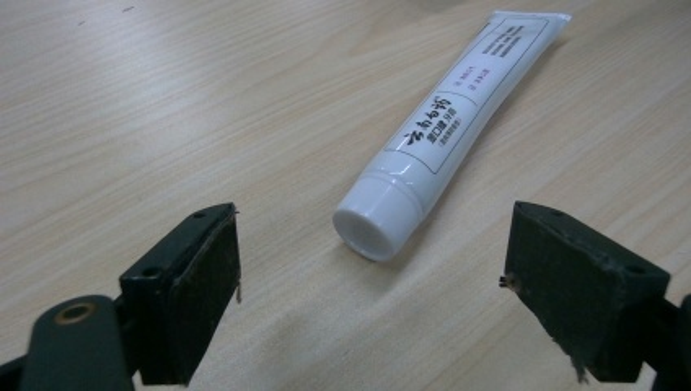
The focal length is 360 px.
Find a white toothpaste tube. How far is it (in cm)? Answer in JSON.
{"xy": [390, 199], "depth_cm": 12.2}
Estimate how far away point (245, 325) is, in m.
0.125
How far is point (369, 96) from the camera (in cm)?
19.5
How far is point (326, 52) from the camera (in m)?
0.221
